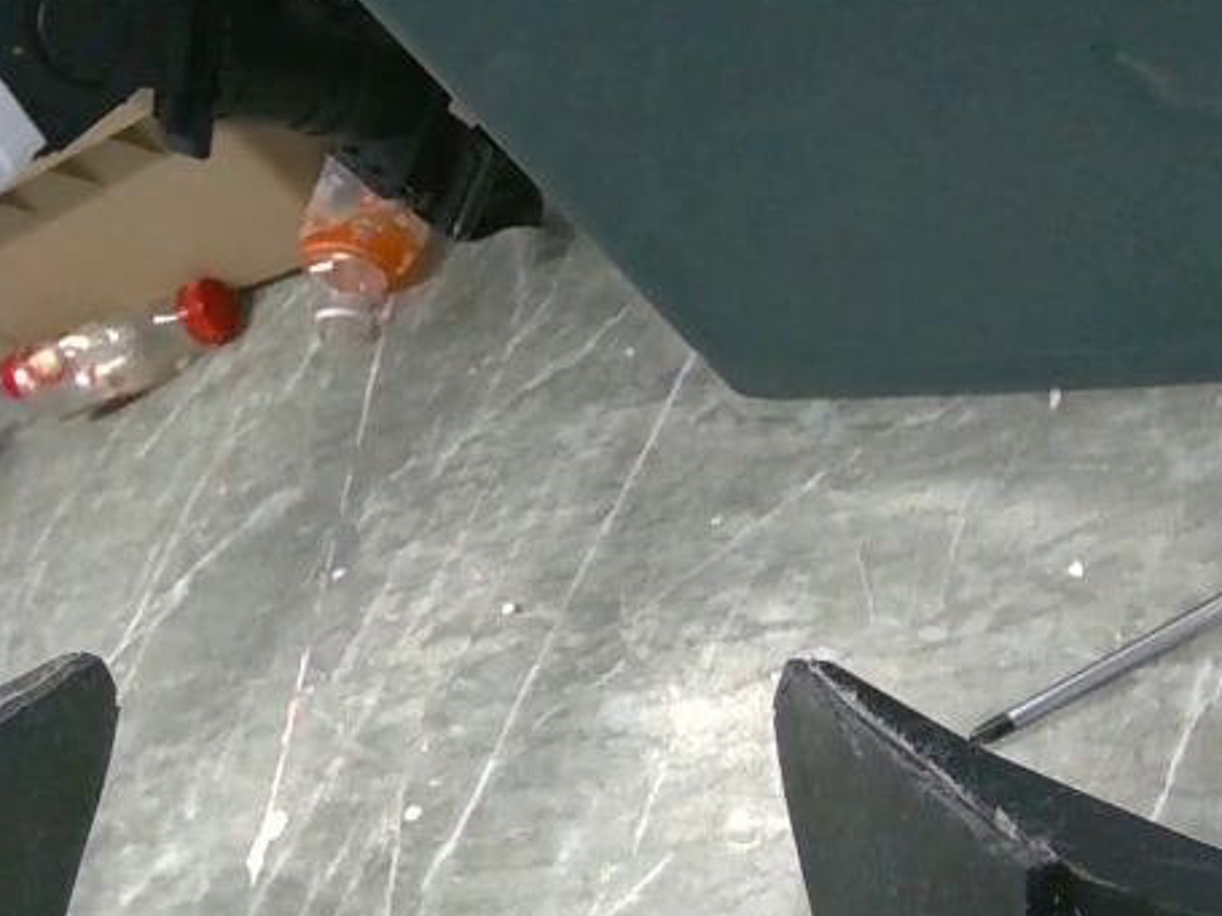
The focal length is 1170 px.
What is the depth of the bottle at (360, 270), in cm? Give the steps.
Physical span ≈ 6.1 cm
Edges: (302, 234), (393, 291)
Span in the image = √((393 − 302)² + (291 − 234)²) = 107 px
Distance from the camera = focal length × physical span / span in the image = 1170 × 6.1 / 107 = 66.7 cm
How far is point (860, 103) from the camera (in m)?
0.298
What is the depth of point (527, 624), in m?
0.494
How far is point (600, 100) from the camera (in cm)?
32.4
